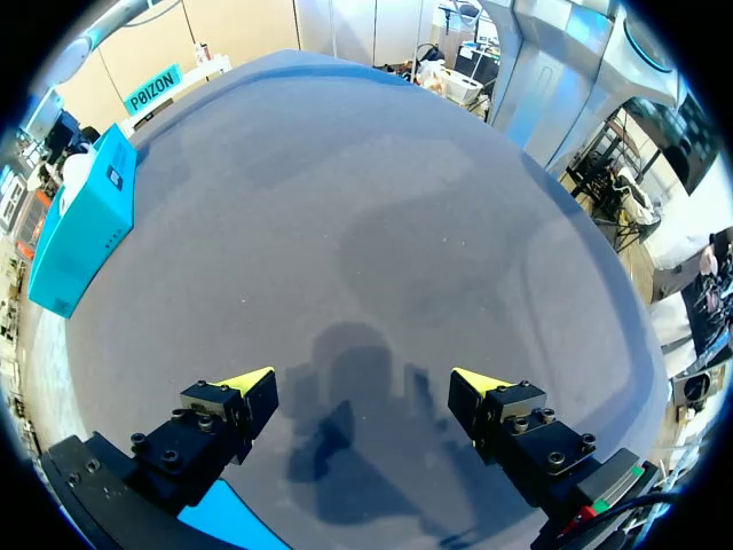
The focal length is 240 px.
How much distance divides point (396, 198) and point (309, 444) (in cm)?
27.4

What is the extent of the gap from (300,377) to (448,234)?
211 mm

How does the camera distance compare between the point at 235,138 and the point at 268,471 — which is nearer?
the point at 268,471

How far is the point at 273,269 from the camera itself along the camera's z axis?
0.238 m

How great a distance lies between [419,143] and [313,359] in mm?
322

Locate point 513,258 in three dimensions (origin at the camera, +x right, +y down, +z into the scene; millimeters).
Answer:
(174, -26, 244)

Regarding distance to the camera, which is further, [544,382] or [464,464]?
[544,382]

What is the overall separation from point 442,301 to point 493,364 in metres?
0.082

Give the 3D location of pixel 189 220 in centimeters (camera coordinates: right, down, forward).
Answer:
(-24.3, -8.3, 26.6)

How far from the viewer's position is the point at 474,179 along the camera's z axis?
0.289 meters

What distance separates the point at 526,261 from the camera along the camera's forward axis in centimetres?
24.3

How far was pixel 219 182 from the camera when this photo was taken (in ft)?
0.950

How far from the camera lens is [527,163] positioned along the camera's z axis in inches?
12.36

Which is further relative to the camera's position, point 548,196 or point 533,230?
point 548,196

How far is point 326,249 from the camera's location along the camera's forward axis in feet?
0.809

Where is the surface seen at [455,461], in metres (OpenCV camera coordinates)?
(0.085, 0.168, 0.168)

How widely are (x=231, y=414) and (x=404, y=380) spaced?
163 mm

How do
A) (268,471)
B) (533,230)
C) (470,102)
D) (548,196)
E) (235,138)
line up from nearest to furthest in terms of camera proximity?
(268,471) < (533,230) < (548,196) < (235,138) < (470,102)

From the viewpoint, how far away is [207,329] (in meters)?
0.213

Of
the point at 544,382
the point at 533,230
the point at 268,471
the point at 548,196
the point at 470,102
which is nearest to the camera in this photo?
the point at 268,471

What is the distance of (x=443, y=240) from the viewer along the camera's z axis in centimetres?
25.2

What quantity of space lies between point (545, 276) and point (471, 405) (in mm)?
245

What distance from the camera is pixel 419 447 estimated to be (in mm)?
175
